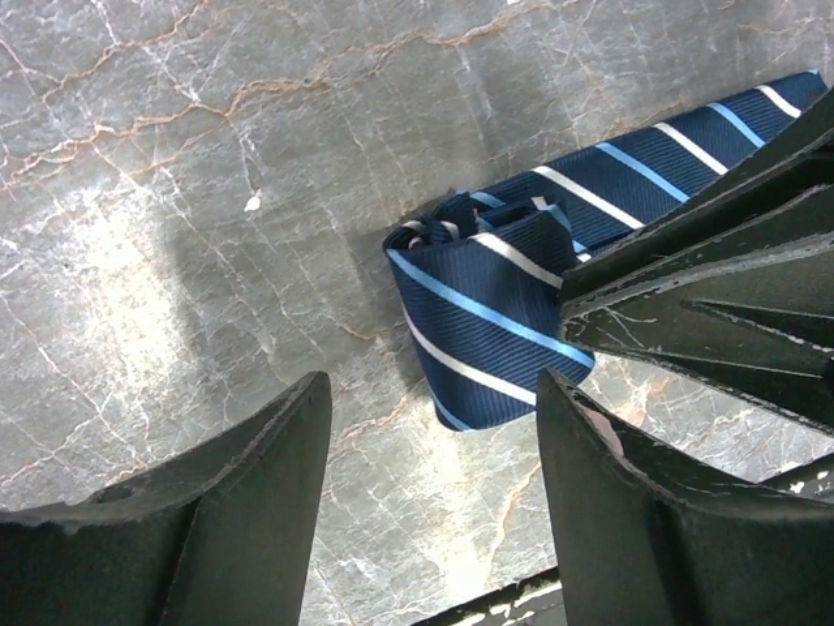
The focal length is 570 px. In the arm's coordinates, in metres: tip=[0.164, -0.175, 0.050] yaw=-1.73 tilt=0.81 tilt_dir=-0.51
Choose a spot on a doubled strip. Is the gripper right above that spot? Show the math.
Doubled strip: at (420, 277)
Where the gripper would land: (391, 354)
Gap right in the image ≈ 0.000 m
Gap up in the image ≈ 0.028 m
Image right, in the arm's axes = (cos(yaw), sin(yaw)) = (cos(-1.73), sin(-1.73)) = (-0.159, -0.987)
Image up, in the arm's axes = (-sin(yaw), cos(yaw)) = (0.987, -0.159)
Move = gap right × image right + gap up × image up = 0.000 × (-0.159, -0.987) + 0.028 × (0.987, -0.159) = (0.028, -0.004) m
New position = tip + move = (0.164, -0.175) + (0.028, -0.004) = (0.192, -0.179) m
Length of the move = √(0.028² + (-0.004)²) = 0.028 m
Lined up (within 0.02 m)? 0.028 ≥ 0.02, so no
